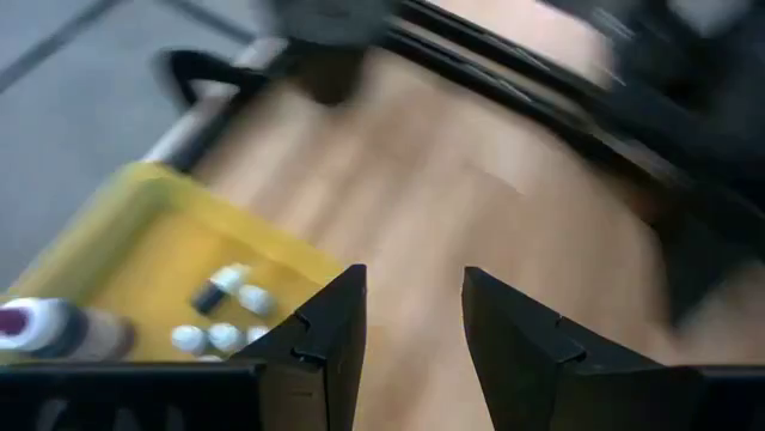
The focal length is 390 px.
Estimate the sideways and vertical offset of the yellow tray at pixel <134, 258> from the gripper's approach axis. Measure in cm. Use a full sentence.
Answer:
Aligning the claw with the yellow tray at pixel <134, 258> in the gripper's frame takes 21.6 cm left and 8.2 cm down.
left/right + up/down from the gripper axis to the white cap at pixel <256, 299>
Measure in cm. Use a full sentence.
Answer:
To line the gripper up with the white cap at pixel <256, 299> in its own frame, it should move 11.3 cm left and 10.9 cm down.
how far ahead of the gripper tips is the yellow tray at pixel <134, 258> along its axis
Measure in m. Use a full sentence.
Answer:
In the gripper's forward direction, the gap from the tips to the yellow tray at pixel <134, 258> measures 0.186 m.
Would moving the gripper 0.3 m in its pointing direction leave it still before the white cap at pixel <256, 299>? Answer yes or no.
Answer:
No
